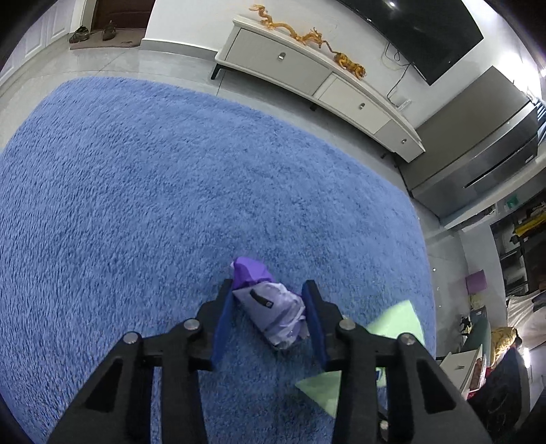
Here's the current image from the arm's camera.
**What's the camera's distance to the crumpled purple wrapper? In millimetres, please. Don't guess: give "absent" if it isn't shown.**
108 millimeters

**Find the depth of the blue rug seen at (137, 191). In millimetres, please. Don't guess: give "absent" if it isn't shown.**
122 millimeters

